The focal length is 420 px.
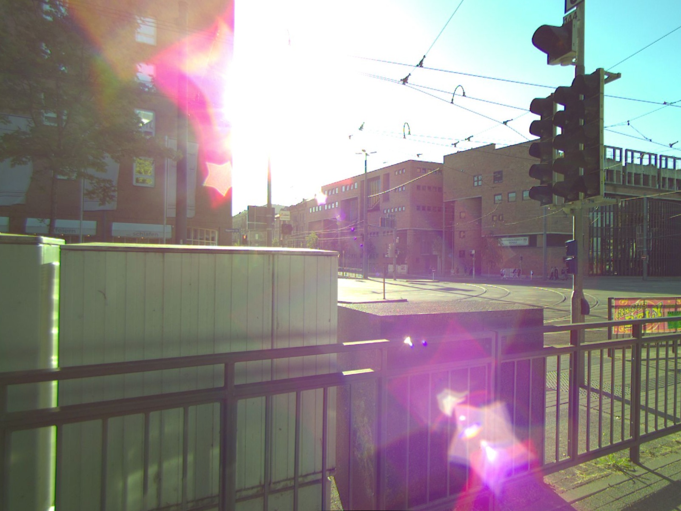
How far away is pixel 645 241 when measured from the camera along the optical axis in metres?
55.2

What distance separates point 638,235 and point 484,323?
59.1 m

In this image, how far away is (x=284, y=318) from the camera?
38.2 ft

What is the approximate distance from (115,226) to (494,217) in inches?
2238

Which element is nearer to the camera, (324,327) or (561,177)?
(561,177)

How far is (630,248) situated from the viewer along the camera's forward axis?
203ft

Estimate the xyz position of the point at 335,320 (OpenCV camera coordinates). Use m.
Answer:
(-0.11, 1.67, 11.30)

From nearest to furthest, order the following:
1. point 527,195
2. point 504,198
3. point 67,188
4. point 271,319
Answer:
point 527,195
point 271,319
point 67,188
point 504,198

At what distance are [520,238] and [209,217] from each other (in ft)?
167

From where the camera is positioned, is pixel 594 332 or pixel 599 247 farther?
pixel 599 247

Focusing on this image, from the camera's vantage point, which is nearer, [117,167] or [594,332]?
[594,332]

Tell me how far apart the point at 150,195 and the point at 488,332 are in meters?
23.1

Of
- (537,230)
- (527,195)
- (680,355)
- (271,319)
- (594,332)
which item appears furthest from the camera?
(537,230)

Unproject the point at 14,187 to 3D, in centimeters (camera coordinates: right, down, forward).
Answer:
(-1436, -287, 1965)

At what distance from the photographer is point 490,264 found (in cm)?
6753

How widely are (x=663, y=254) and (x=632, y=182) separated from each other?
12.2 metres

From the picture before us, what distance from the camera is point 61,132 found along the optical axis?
13.6 m

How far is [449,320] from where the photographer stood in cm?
1115

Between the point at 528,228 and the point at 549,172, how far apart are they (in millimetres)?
62909

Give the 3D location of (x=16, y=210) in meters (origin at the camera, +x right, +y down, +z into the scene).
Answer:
(-17.15, -2.30, 23.62)

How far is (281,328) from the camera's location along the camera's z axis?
9.71m

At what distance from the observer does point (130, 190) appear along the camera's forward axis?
25866mm

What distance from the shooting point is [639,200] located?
55.3 metres
